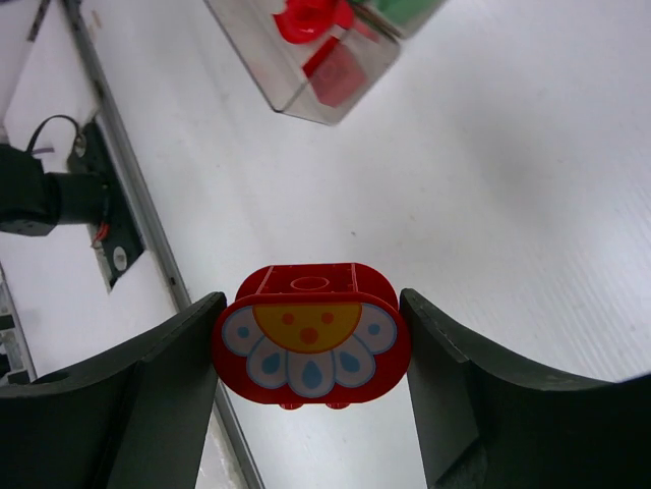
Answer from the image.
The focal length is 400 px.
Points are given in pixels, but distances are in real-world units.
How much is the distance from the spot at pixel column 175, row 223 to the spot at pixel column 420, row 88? ~11.6 inches
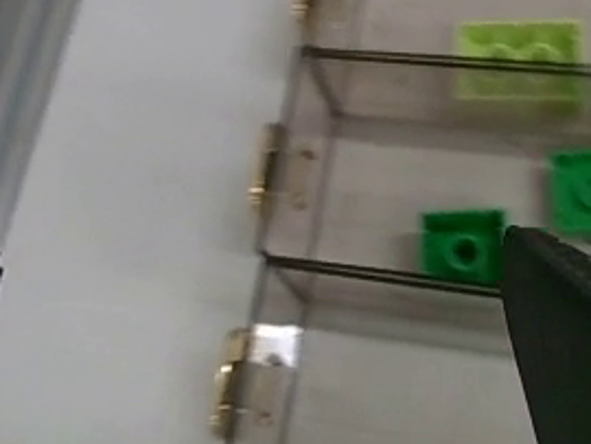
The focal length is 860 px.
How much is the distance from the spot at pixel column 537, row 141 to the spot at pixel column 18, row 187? ~9.0 inches
